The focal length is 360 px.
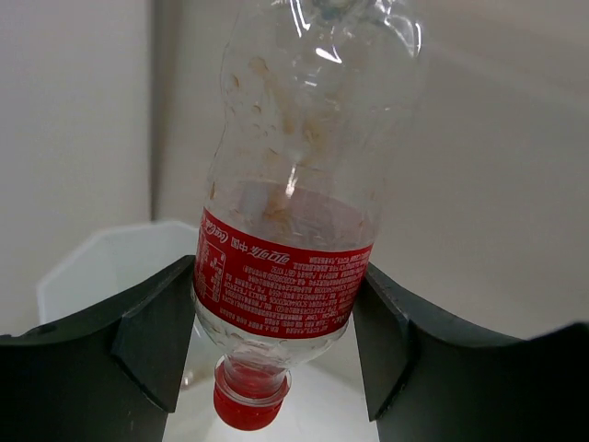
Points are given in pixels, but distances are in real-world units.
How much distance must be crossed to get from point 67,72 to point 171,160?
0.198 meters

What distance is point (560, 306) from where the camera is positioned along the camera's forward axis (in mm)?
422

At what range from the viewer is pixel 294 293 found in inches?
4.09

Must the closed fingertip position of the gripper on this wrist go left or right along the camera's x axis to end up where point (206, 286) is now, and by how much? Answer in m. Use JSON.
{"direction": "left", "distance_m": 0.020}

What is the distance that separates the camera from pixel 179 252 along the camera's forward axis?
44.7 centimetres

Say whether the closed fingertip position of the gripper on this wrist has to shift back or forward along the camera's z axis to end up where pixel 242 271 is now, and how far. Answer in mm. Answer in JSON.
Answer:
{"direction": "back", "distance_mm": 45}

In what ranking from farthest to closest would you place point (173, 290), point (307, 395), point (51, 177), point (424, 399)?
1. point (307, 395)
2. point (51, 177)
3. point (173, 290)
4. point (424, 399)

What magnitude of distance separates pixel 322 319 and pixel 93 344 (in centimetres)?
6.3

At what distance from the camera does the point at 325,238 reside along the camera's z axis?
0.338 ft

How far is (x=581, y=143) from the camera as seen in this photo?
34.0 centimetres

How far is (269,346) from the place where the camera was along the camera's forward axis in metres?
0.110

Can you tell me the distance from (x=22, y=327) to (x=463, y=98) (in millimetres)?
578

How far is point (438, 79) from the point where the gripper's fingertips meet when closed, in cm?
30.9

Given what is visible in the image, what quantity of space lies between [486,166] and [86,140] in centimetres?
44.6

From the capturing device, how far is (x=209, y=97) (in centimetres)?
45.5

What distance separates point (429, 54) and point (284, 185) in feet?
1.065

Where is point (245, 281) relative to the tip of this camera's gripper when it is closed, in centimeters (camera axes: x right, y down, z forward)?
(-0.7, 0.0, -4.5)

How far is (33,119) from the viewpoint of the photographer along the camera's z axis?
34.2 centimetres

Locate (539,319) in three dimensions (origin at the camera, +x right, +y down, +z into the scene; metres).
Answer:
(0.311, 0.117, 0.441)

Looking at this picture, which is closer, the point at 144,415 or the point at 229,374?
the point at 144,415

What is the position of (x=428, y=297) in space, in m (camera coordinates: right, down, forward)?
(0.191, 0.100, 0.489)

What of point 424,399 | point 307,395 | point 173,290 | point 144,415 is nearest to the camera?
point 424,399

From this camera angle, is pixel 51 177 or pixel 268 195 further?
pixel 51 177

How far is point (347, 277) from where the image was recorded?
0.366 feet

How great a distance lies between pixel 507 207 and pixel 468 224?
4.3 centimetres

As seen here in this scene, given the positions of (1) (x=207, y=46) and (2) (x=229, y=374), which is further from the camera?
(1) (x=207, y=46)

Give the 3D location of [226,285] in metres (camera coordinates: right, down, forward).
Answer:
(-0.018, 0.018, 0.108)
